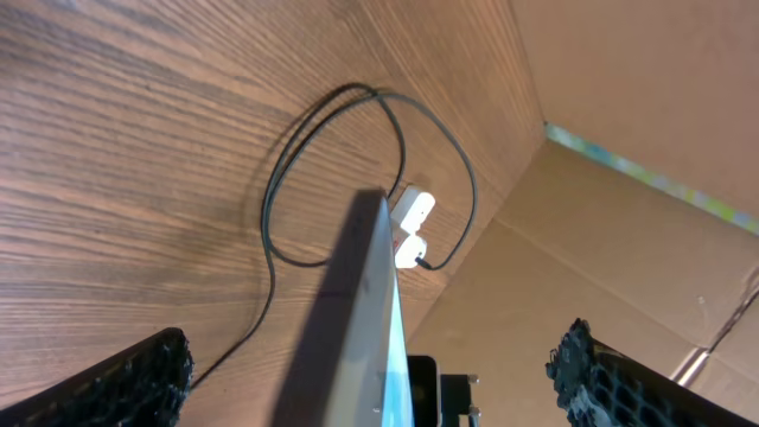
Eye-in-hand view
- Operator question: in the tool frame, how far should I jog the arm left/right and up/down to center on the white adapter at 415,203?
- Right by 4.7 centimetres, down by 14.7 centimetres
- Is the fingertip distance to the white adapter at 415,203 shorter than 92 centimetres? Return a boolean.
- True
